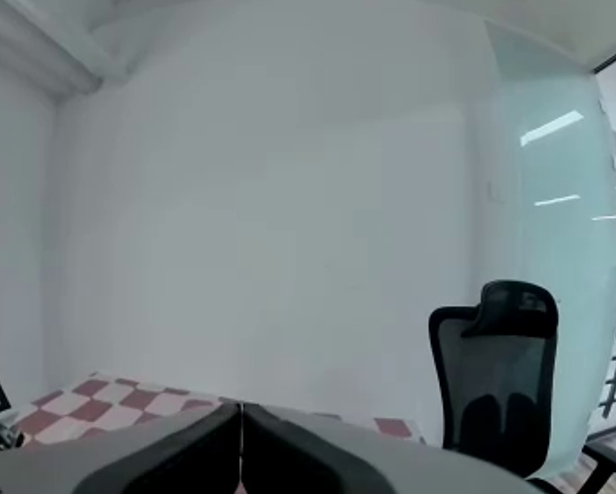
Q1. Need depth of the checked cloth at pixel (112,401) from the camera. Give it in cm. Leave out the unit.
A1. 42.2

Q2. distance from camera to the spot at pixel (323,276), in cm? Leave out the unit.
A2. 111.7

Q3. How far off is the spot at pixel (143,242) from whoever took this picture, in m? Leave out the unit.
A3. 1.111

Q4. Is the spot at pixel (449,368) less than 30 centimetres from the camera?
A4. No

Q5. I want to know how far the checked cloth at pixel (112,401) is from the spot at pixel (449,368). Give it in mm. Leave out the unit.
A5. 904

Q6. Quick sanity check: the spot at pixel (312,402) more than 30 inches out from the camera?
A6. Yes

